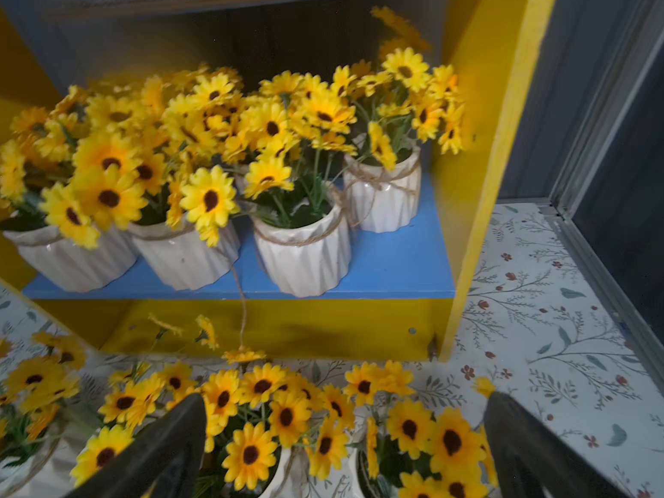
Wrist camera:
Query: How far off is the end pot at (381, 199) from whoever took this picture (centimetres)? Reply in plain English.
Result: The camera is separated from the end pot at (381, 199) by 31.5 cm.
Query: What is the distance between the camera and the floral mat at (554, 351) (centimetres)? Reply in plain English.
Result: In camera coordinates, the floral mat at (554, 351) has a depth of 36.1 cm.
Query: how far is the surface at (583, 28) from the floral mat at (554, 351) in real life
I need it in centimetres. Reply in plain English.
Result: The floral mat at (554, 351) and the surface at (583, 28) sit about 44.2 cm from each other.
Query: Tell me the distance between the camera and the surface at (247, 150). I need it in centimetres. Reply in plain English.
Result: Relative to the camera, the surface at (247, 150) sits at a depth of 26.6 cm.
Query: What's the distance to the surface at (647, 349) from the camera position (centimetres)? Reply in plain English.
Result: The surface at (647, 349) has a depth from the camera of 36.4 cm.
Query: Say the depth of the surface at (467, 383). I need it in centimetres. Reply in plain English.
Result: From the viewpoint of this photo, the surface at (467, 383) is 35.3 cm away.
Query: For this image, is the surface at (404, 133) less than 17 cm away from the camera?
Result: nope
